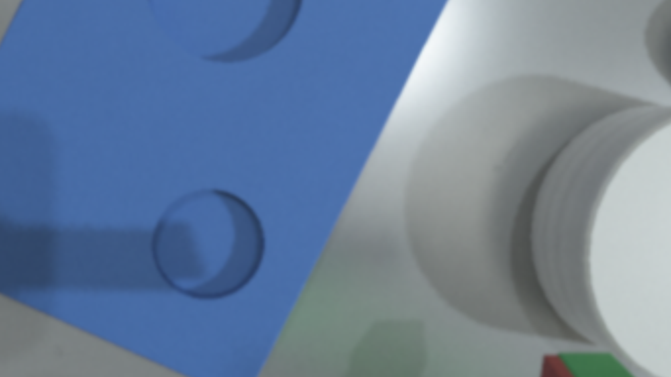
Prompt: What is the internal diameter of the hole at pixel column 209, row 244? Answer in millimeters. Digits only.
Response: 23

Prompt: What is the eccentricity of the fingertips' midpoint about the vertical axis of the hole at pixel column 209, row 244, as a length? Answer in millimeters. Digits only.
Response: 17

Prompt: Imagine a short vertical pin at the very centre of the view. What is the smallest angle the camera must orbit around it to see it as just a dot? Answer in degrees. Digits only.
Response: 14

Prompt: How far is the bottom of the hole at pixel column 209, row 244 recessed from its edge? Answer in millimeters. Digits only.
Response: 4

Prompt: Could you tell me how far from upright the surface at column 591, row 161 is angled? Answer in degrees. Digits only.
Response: 0

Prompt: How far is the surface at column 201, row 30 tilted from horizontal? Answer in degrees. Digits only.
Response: 0

